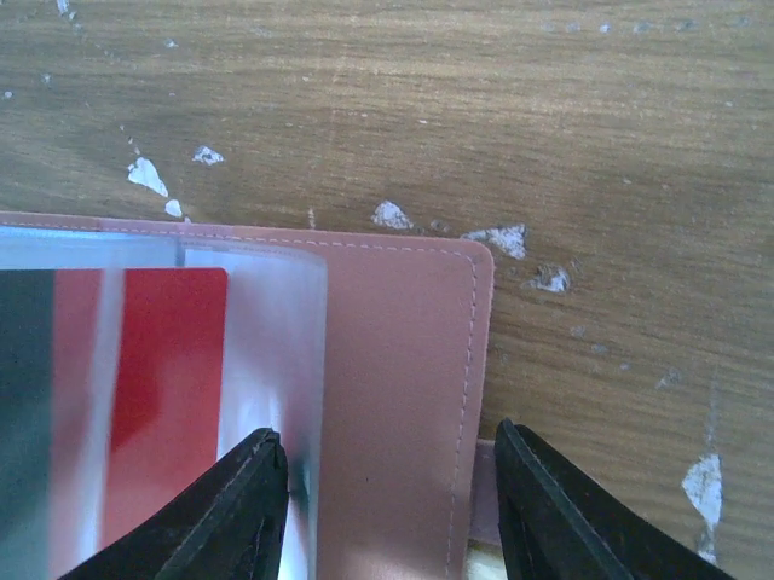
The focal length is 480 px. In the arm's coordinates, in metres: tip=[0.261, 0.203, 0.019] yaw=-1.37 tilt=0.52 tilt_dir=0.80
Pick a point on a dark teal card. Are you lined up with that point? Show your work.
Dark teal card: at (24, 399)
Spot straight below the gripper: (400, 443)
Gap right in the picture: about -0.044 m
Gap up in the picture: about 0.017 m
Picture right, in the arm's axes = (cos(yaw), sin(yaw)) = (cos(-1.37), sin(-1.37)) = (0.199, -0.980)
Picture up, in the arm's axes = (-sin(yaw), cos(yaw)) = (0.980, 0.199)
Move = gap right * picture right + gap up * picture up = -0.044 * (0.199, -0.980) + 0.017 * (0.980, 0.199) = (0.008, 0.047) m
New position = tip + move = (0.261, 0.203) + (0.008, 0.047) = (0.269, 0.250) m
Distance to move = sqrt(0.008^2 + 0.047^2) = 0.048 m
Lined up (within 0.02 m)? 0.048 >= 0.02, so no
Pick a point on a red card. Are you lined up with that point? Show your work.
Red card: at (169, 363)
Spot straight below the gripper: (400, 443)
Gap right in the picture: about -0.042 m
Gap up in the picture: about 0.019 m
Picture right, in the arm's axes = (cos(yaw), sin(yaw)) = (cos(-1.37), sin(-1.37)) = (0.199, -0.980)
Picture up, in the arm's axes = (-sin(yaw), cos(yaw)) = (0.980, 0.199)
Move = gap right * picture right + gap up * picture up = -0.042 * (0.199, -0.980) + 0.019 * (0.980, 0.199) = (0.010, 0.045) m
New position = tip + move = (0.261, 0.203) + (0.010, 0.045) = (0.271, 0.248) m
Distance to move = sqrt(0.010^2 + 0.045^2) = 0.046 m
Lined up (within 0.02 m)? 0.046 >= 0.02, so no
